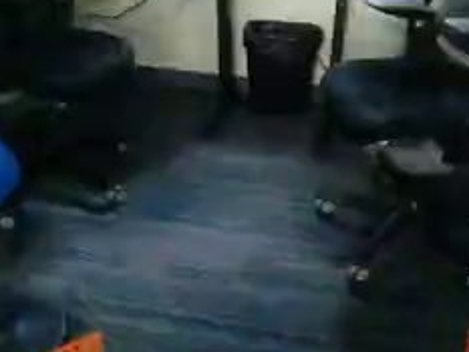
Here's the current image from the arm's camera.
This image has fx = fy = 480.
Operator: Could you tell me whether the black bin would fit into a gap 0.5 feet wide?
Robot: Nope.
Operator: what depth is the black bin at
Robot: 7.6 feet.
